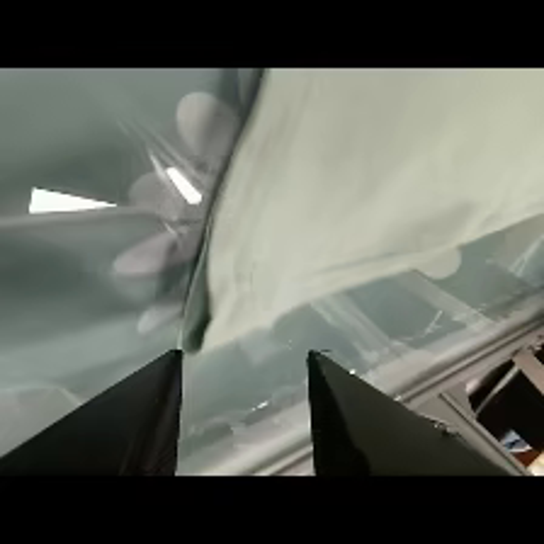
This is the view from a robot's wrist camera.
* **the point at [443, 248] depth (from camera):** 300 mm
* **sensor-to-point at [511, 314] distance:** 504 mm
* **camera-to-point at [234, 302] distance:** 204 mm
* **the point at [326, 132] camera depth:** 178 mm
* **depth to the point at [217, 210]:** 167 mm
* **the point at [326, 132] to the point at [234, 302] dist:** 66 mm
